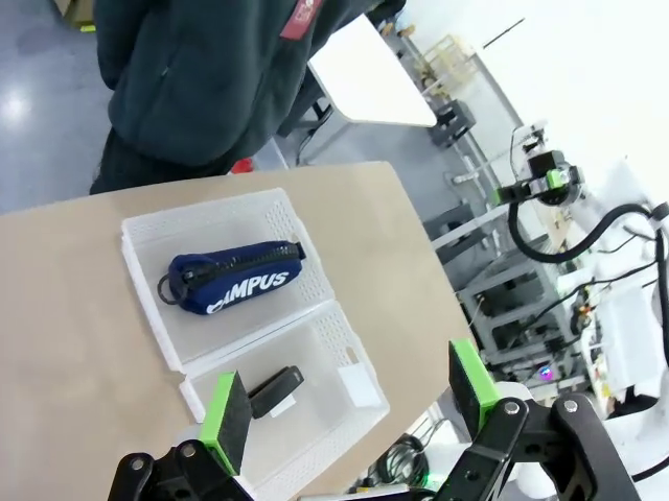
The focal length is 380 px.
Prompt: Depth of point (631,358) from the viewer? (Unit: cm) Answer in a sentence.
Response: The camera is separated from point (631,358) by 167.4 centimetres.

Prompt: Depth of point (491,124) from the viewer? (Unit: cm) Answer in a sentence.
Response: The camera is separated from point (491,124) by 349.4 centimetres.

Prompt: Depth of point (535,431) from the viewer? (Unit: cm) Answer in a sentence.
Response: The camera is separated from point (535,431) by 8.7 centimetres.

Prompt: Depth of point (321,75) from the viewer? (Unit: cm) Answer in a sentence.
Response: The camera is separated from point (321,75) by 101.3 centimetres.

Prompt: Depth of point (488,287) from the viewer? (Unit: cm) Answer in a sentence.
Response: The camera is separated from point (488,287) by 233.5 centimetres.

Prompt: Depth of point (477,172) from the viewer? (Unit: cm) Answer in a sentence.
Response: The camera is separated from point (477,172) by 335.2 centimetres.

